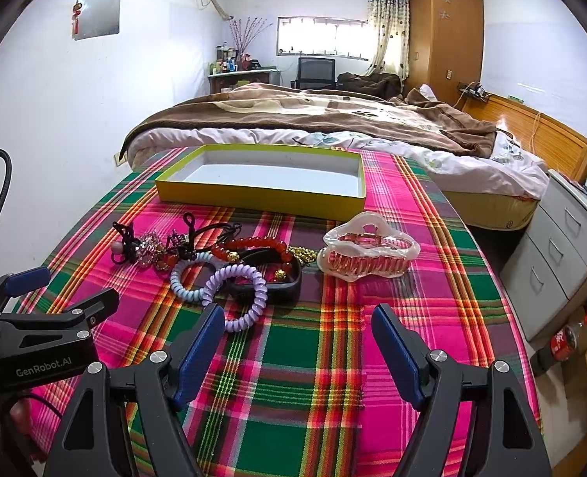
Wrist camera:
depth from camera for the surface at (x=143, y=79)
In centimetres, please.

About 126.1 cm.

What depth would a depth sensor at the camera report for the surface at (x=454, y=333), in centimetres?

I'd estimate 15.7 cm.

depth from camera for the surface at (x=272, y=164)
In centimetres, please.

That's 39.0 cm.

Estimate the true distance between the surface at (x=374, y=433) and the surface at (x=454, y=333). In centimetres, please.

approx 10.8 cm

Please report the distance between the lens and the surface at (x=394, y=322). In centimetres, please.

The surface at (x=394, y=322) sits about 9.2 cm away.

